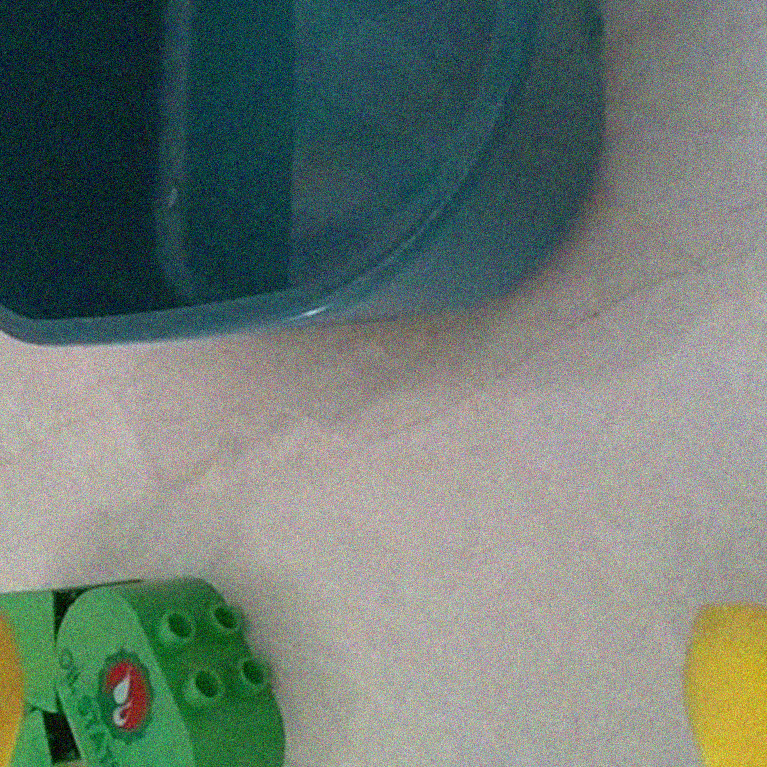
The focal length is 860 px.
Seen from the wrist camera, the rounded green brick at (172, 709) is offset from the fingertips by 4.0 centimetres to the left.
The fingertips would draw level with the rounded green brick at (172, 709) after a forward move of 7.1 centimetres.
